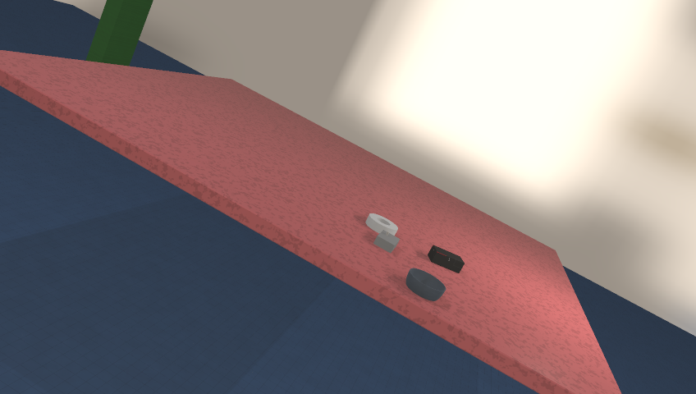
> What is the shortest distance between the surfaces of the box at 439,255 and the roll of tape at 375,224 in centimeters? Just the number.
8
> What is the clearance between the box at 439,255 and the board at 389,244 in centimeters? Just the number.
8
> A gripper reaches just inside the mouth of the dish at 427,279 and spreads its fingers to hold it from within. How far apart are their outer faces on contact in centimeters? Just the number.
7
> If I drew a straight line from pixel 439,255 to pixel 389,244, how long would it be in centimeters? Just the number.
13
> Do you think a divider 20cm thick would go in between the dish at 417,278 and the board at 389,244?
no
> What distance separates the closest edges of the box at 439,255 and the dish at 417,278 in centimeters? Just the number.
16
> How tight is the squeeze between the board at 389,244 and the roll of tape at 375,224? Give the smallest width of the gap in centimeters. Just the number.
3
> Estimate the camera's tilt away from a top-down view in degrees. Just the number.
76
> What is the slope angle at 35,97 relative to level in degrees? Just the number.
90
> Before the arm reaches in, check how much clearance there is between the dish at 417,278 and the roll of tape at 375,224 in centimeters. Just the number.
19
